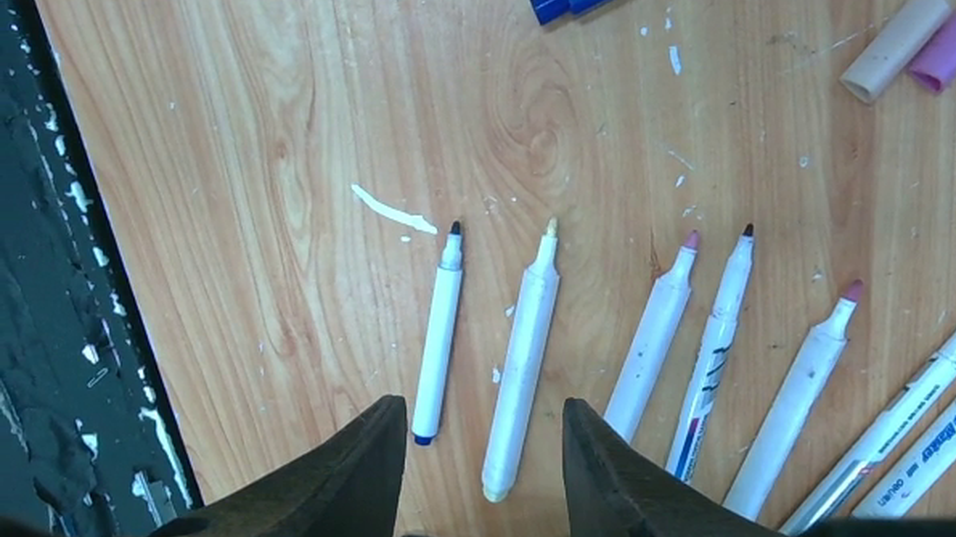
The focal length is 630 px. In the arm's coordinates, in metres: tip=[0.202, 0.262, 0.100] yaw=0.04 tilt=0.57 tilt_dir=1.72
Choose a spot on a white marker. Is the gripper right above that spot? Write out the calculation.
White marker: at (534, 312)
Where the gripper would land: (509, 315)
Error right in the picture ≈ 0.009 m
Error up in the picture ≈ 0.004 m
Picture right, in the arm's axes = (cos(yaw), sin(yaw)) = (cos(0.04), sin(0.04)) = (0.999, 0.040)
Picture up, in the arm's axes = (-sin(yaw), cos(yaw)) = (-0.040, 0.999)
Move = error right · picture right + error up · picture up = 0.009 · (0.999, 0.040) + 0.004 · (-0.040, 0.999) = (0.009, 0.004) m
Goal = tip + move = (0.202, 0.262) + (0.009, 0.004) = (0.211, 0.266) m
Distance to move = √(0.009² + 0.004²) = 0.010 m
Lined up (within 0.02 m)? 0.010 < 0.02, so yes
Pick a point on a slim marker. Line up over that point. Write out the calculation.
Slim marker: at (447, 275)
Where the gripper would land: (509, 315)
Error right in the picture ≈ -0.021 m
Error up in the picture ≈ 0.016 m
Picture right, in the arm's axes = (cos(yaw), sin(yaw)) = (cos(0.04), sin(0.04)) = (0.999, 0.040)
Picture up, in the arm's axes = (-sin(yaw), cos(yaw)) = (-0.040, 0.999)
Move = error right · picture right + error up · picture up = -0.021 · (0.999, 0.040) + 0.016 · (-0.040, 0.999) = (-0.022, 0.015) m
Goal = tip + move = (0.202, 0.262) + (-0.022, 0.015) = (0.180, 0.277) m
Distance to move = √((-0.022)² + 0.015²) = 0.027 m
Lined up to begin with (within 0.02 m)? 0.027 ≥ 0.02, so no
